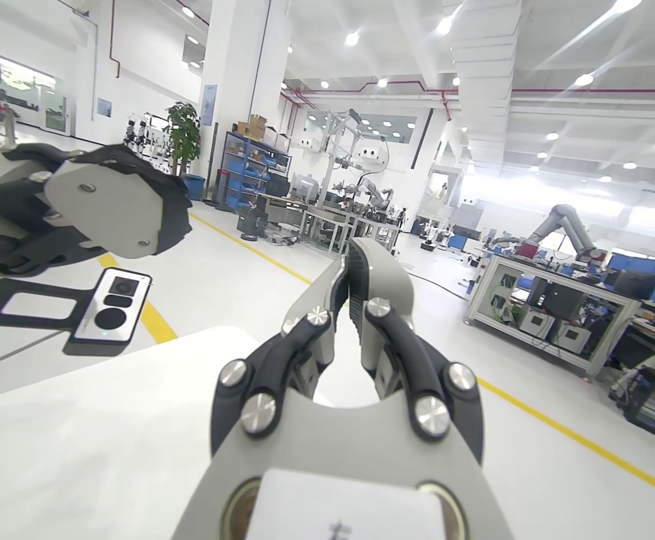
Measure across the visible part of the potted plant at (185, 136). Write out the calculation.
True span ≈ 57.2 cm
Endpoints: (169, 138), (199, 136)
Span in pixels = sqrt((199 - 169)^2 + (138 - 136)^2) = 30 px
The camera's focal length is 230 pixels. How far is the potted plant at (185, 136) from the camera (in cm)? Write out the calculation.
Distance from the camera = focal length * true span / span in pixels = 230 * 57.2 / 30 = 438.5 cm
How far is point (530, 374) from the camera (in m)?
2.13
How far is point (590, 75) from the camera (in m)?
3.77
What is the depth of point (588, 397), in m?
2.04
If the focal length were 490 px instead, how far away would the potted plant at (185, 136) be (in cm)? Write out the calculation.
Distance from the camera = focal length * true span / span in pixels = 490 * 57.2 / 30 = 934.3 cm
